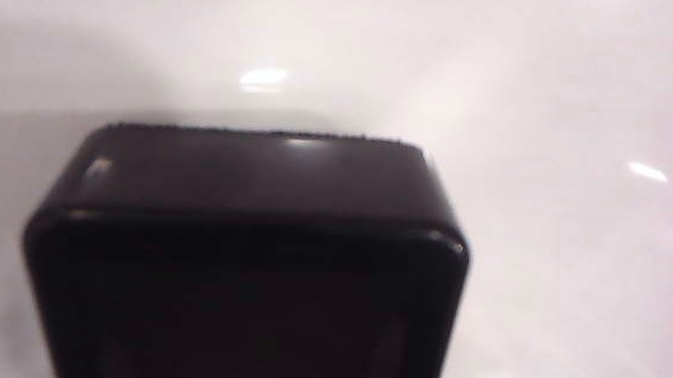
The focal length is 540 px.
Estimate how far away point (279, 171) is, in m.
0.067
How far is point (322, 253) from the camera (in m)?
0.063
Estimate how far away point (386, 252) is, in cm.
6.4
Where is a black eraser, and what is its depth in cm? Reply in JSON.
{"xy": [249, 337], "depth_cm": 6.9}
